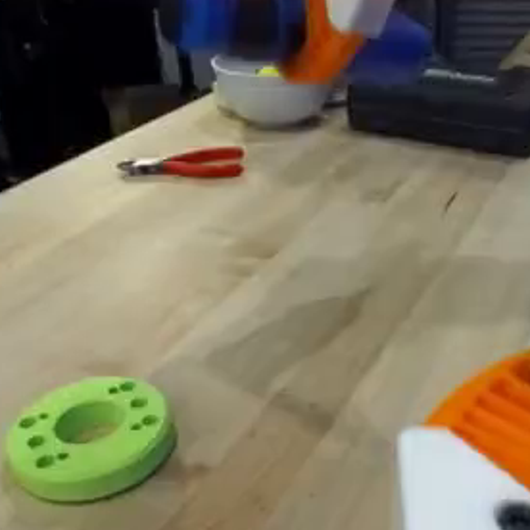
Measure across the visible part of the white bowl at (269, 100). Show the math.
True size ≈ 12.6 cm
Opposite edges: (215, 80), (318, 113)
Size in pixels = √((318 − 215)² + (113 − 80)²) = 108 px
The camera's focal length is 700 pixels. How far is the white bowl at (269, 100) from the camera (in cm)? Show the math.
Depth = focal length × true size / size in pixels = 700 × 12.6 / 108 = 81.7 cm
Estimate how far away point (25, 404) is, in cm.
44.0
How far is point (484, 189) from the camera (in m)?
0.717
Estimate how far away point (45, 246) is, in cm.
61.2
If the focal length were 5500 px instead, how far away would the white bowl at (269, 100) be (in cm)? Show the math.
Depth = focal length × true size / size in pixels = 5500 × 12.6 / 108 = 641.7 cm
